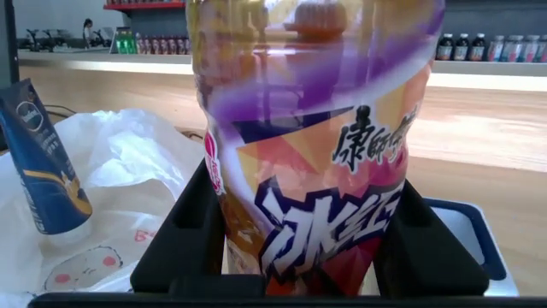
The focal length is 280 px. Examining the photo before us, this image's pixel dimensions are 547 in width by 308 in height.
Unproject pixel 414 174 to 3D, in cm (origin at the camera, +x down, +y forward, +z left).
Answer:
(3.6, 48.1, -24.6)

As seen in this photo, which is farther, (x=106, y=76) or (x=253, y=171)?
(x=106, y=76)

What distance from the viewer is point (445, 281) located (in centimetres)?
6.5

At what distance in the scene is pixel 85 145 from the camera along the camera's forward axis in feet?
1.175

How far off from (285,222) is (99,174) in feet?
1.141

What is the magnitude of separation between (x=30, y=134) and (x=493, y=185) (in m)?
0.653

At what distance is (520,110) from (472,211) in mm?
291

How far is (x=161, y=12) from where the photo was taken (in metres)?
1.990

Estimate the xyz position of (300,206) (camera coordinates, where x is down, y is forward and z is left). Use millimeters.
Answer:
(13, 71, -7)

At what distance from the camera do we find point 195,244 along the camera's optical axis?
76 mm

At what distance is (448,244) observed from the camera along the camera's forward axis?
75mm

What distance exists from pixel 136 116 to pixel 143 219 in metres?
0.143

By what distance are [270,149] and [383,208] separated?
0.038m

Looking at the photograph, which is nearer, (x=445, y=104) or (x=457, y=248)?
(x=457, y=248)

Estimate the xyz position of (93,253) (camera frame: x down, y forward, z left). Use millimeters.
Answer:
(126, 348, 225)

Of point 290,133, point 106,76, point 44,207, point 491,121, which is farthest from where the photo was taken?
point 106,76

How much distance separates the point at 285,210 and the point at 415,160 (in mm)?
528

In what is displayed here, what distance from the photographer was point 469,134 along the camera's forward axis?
48.7 cm

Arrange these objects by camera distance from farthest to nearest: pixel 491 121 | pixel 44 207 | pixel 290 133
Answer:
pixel 491 121, pixel 44 207, pixel 290 133

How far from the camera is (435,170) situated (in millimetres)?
493

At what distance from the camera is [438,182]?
0.463 m

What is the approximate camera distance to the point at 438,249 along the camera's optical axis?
73 millimetres
